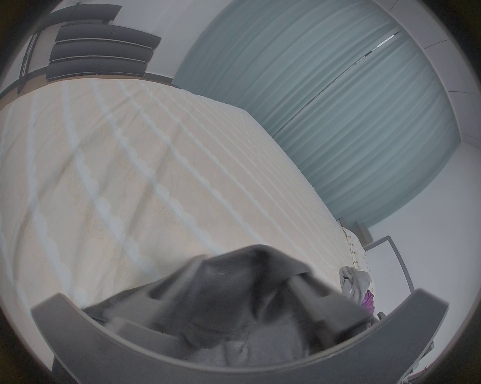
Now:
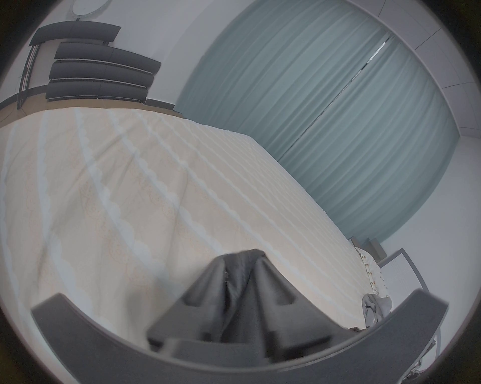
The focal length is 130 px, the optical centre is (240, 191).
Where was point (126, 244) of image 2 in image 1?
[130, 158]
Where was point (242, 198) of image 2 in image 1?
[224, 151]
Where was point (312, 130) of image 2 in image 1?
[308, 109]
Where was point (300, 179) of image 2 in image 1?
[293, 156]
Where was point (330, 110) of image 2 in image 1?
[329, 91]
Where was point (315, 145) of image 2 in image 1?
[310, 123]
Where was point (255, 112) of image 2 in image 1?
[254, 87]
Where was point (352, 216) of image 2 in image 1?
[342, 197]
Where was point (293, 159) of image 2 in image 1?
[288, 136]
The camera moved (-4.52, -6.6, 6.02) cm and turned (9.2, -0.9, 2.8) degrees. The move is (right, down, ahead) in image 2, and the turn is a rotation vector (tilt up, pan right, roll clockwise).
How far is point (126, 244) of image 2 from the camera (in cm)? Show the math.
Same point in image 1: (130, 158)
Lens distortion: too large to triangulate
Depth by eye ~ 9.5 cm
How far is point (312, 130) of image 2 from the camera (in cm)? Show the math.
Same point in image 1: (308, 109)
Lens distortion: too large to triangulate
Depth by eye ~ 107.4 cm
